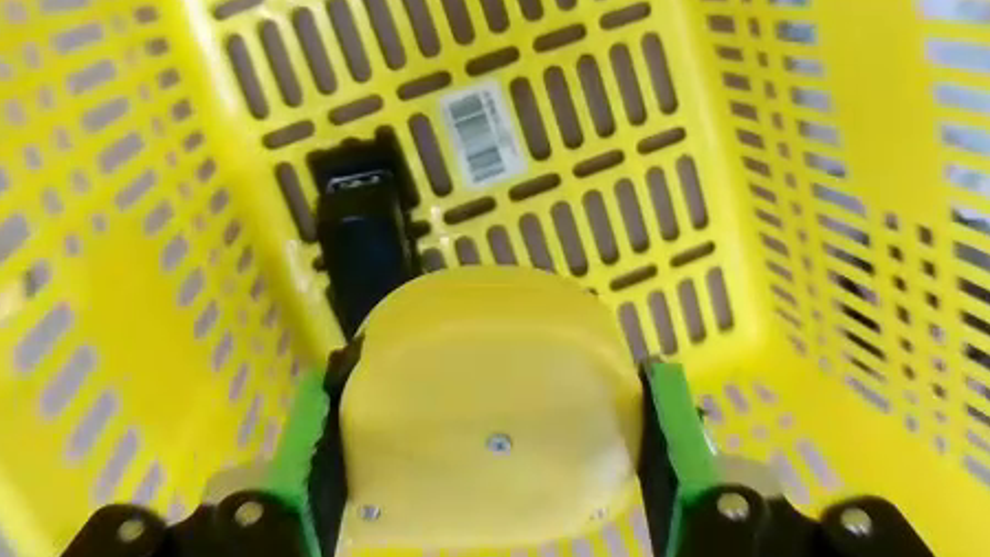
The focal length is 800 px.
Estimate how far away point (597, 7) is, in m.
0.280
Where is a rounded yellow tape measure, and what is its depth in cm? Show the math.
Pixel: (491, 428)
Edges: (339, 408), (641, 408)
Size in the image = 641 − 339 = 302 px
True size ≈ 5.1 cm
Depth = focal length × true size ÷ size in the image = 800 × 5.1 ÷ 302 = 13.5 cm
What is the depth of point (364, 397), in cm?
13.0
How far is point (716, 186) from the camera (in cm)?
30.1
